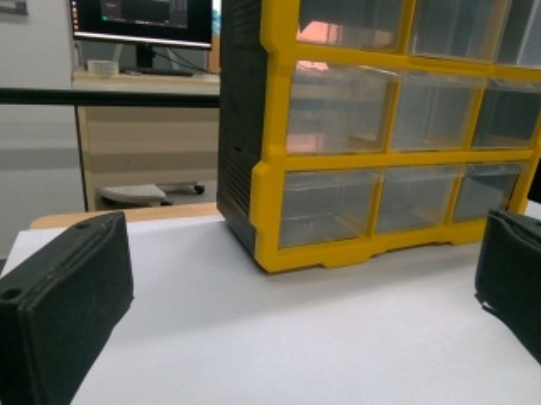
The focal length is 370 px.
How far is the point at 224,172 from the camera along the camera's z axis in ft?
1.420

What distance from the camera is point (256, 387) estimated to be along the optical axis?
0.239 meters

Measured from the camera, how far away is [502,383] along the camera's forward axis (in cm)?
25.8

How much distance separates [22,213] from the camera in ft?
4.497

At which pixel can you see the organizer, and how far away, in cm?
[278,161], 31.8 cm

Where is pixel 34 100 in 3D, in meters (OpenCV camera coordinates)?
(-0.603, -0.262, 0.922)

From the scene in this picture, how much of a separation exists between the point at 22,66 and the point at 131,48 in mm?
645

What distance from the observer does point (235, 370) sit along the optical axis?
0.824 feet

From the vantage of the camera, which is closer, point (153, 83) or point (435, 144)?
point (435, 144)

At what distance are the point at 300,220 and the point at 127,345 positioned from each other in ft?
0.625

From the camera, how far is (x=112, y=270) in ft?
0.270

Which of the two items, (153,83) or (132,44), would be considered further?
(132,44)

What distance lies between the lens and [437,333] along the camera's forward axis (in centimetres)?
30.4

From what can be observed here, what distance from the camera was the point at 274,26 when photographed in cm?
27.5

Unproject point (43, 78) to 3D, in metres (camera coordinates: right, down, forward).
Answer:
(-0.726, -0.397, 1.152)

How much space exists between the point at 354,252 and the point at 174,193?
1.881m

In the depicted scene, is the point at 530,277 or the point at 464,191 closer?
the point at 530,277

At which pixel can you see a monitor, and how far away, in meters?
(136, 22), 1.557 meters

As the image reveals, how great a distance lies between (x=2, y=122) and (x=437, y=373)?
4.892 ft
